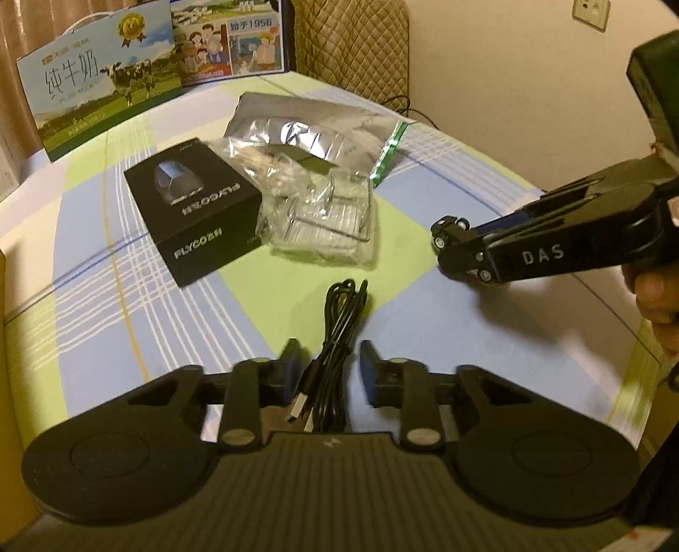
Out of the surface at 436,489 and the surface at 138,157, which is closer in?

the surface at 436,489

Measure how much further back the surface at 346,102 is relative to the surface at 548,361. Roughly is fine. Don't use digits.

twenty-five centimetres

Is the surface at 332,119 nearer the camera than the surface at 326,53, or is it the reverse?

the surface at 332,119

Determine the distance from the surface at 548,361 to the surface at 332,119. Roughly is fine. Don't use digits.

twenty-seven centimetres

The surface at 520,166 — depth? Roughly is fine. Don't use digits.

seventy centimetres

